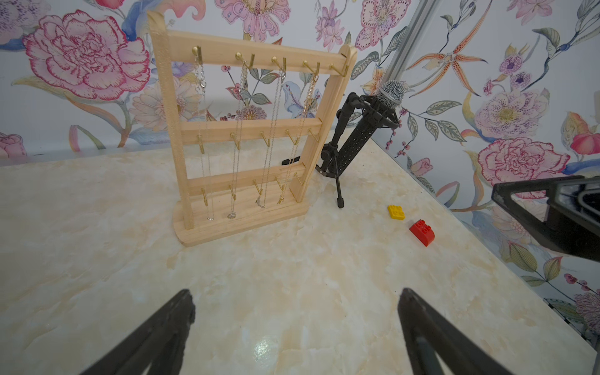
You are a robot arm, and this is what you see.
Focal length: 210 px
The off-center distance of the jewelry display stand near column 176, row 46 from the gripper centerline is 104 mm left.
Ignoring sideways offset, the jewelry display stand is ahead of the fingertips along the gripper's pointing direction by 149 mm.
Going by the hand-eye camera, the hand must shift toward the jewelry display stand up.
